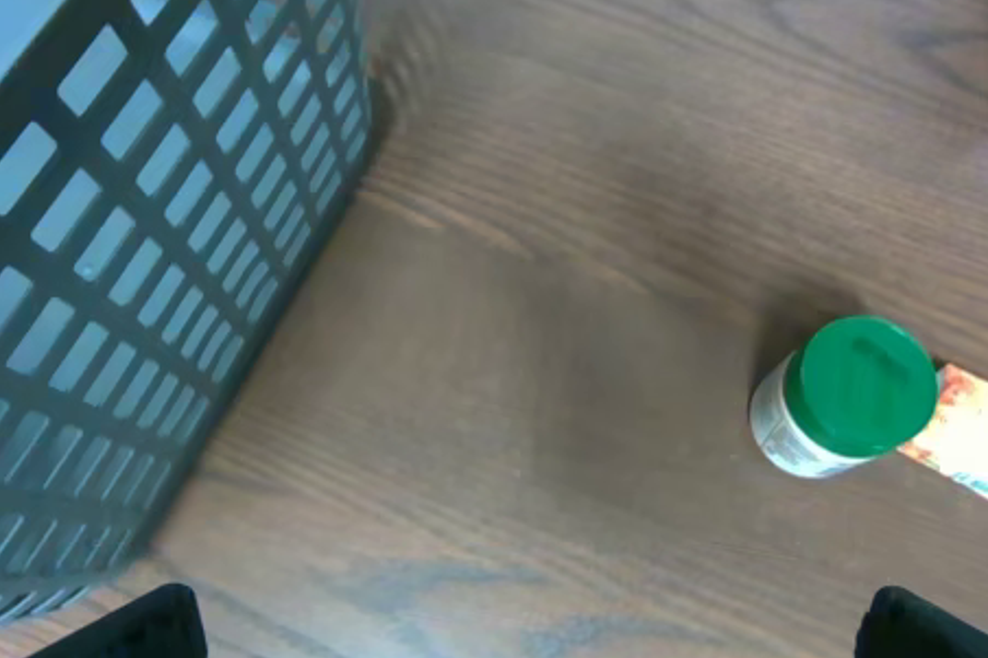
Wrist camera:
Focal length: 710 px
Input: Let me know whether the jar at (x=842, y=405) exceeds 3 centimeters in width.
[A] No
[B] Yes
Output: B
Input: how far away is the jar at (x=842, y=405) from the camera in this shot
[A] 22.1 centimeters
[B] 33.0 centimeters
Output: B
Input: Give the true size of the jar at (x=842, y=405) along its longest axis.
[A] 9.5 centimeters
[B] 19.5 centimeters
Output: A
